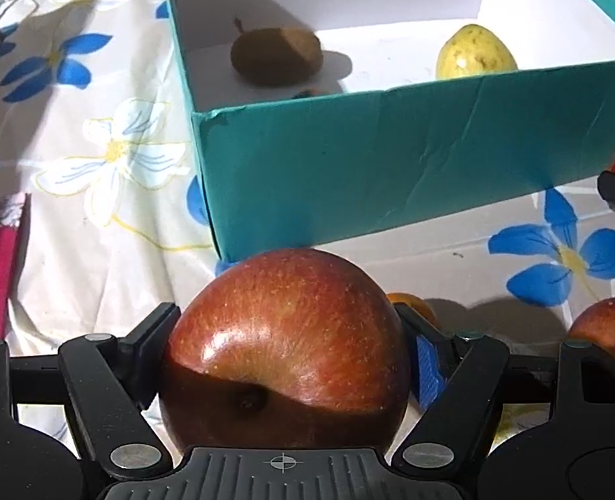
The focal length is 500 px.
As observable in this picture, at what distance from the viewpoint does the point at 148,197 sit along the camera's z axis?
290 mm

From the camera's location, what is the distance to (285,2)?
0.359m

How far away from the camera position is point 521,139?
24.8 cm

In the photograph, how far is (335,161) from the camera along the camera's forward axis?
220mm

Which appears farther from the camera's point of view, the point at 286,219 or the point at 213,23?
the point at 213,23

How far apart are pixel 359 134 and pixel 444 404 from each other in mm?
151

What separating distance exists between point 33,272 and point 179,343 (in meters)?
0.202

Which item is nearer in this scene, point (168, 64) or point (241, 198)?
point (241, 198)

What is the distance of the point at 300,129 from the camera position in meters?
0.198

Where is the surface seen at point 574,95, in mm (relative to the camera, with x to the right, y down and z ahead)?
(144, -78, 229)

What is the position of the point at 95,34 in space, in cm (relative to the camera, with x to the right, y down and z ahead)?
(-19.2, -19.2, 38.9)

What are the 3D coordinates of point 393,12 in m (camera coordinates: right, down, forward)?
(0.077, -0.203, 0.391)

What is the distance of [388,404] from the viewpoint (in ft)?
0.341

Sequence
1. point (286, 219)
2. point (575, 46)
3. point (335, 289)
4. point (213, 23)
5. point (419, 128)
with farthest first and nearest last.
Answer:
point (213, 23) > point (575, 46) > point (286, 219) > point (419, 128) > point (335, 289)

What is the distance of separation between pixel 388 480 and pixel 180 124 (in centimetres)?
30.5

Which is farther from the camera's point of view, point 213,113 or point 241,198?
point 241,198

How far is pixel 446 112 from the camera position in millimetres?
212

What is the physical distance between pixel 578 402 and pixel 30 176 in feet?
1.091

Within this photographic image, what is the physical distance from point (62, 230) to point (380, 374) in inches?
9.54

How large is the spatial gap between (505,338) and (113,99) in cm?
30.6

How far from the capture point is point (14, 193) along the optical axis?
289 mm

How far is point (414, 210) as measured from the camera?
0.278 m

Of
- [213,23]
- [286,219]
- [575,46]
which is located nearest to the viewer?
[286,219]
